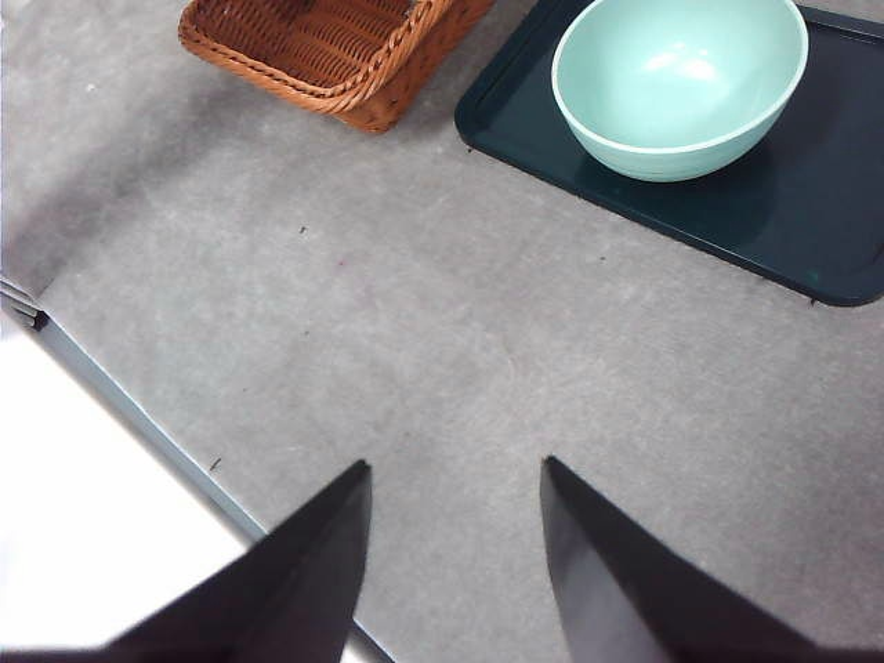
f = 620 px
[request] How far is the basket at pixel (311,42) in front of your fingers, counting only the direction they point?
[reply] 414 mm or so.
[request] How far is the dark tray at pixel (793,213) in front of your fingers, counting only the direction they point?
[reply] 211 mm or so.
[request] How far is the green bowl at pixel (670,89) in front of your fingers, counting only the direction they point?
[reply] 286 mm or so.
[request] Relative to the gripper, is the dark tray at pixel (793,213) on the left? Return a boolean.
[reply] false
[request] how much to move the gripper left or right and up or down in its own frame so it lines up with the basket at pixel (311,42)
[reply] You'd move 106 mm left and 104 mm up.
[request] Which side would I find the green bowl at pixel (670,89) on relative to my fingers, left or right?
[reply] For the green bowl at pixel (670,89), it's right.
